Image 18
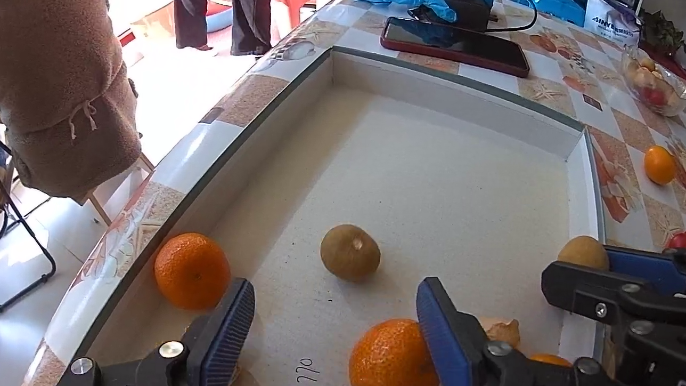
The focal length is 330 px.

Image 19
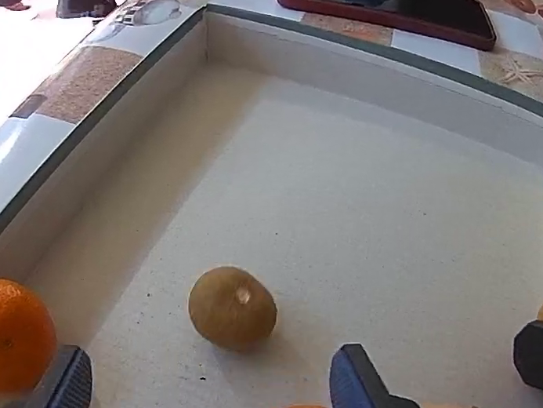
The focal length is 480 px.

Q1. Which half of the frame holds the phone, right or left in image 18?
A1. Right.

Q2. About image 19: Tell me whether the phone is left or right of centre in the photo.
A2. Right.

